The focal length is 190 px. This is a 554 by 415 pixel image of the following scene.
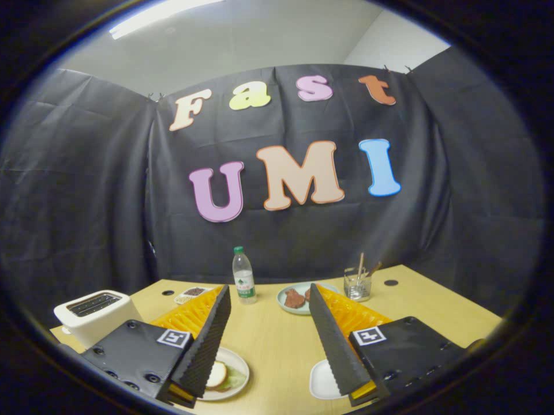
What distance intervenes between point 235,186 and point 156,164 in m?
0.549

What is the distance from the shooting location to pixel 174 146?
0.976m

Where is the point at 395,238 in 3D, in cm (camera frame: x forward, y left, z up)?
(76.0, -55.8, -16.4)

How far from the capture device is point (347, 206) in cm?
84.6

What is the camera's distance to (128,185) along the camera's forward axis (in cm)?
83.1

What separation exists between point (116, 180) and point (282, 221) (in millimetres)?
953

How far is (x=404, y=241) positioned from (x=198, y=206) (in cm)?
106.9

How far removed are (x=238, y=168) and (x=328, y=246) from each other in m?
0.623

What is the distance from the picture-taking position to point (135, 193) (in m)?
0.866

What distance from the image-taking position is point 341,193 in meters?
0.849

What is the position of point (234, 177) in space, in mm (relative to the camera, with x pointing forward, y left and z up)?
(922, 214, 175)

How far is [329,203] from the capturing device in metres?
0.859

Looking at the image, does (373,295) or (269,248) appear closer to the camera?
(373,295)

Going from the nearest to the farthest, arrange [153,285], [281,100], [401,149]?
[153,285] < [401,149] < [281,100]

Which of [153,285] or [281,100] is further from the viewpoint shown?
[281,100]

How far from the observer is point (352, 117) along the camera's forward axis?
0.847 m

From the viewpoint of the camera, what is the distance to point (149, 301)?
0.537 m

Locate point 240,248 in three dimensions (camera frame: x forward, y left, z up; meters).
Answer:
(0.598, 0.120, -0.152)

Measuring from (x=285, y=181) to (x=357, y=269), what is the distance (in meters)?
0.550

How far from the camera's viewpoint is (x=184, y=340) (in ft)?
0.181

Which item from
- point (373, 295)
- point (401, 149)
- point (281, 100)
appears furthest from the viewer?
point (281, 100)

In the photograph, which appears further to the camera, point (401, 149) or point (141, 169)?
point (141, 169)

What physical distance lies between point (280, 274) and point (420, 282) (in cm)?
64.7
